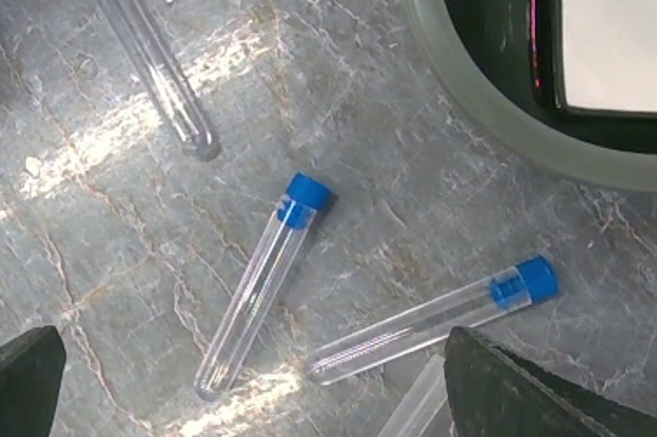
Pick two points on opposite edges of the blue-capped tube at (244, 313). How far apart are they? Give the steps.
Actual size ≈ 8.6 cm
Edge pixels: (202, 395), (315, 181)
Apparent size = √((315 − 202)² + (395 − 181)²) = 242 px
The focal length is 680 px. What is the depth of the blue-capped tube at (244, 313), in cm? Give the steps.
Distance from the camera = focal length × actual size ÷ apparent size = 680 × 8.6 ÷ 242 = 24.2 cm
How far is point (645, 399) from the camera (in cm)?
21.5
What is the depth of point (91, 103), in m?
0.248
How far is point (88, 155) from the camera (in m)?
0.249
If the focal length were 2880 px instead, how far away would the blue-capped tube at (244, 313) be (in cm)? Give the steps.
Distance from the camera = focal length × actual size ÷ apparent size = 2880 × 8.6 ÷ 242 = 102.3 cm
